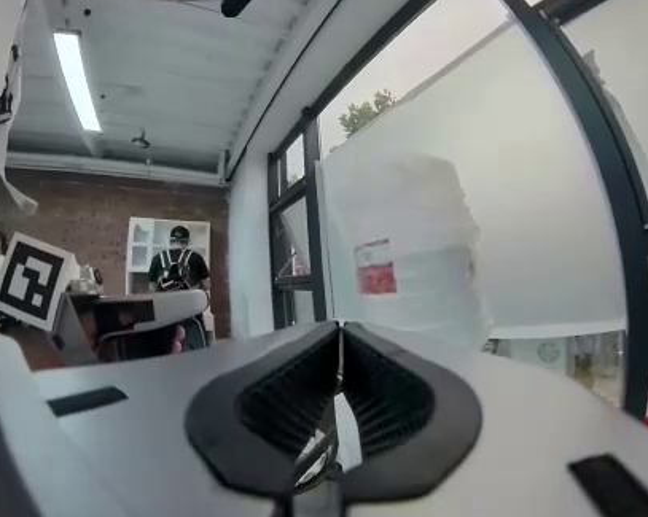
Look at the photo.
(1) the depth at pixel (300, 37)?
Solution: Pixel (300, 37) appears at a camera distance of 120 cm.
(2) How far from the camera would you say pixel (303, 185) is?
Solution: The distance from the camera to pixel (303, 185) is 198 cm.
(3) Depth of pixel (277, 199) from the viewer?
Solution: Pixel (277, 199) has a depth from the camera of 247 cm.
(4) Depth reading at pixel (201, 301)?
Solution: Pixel (201, 301) has a depth from the camera of 23 cm.
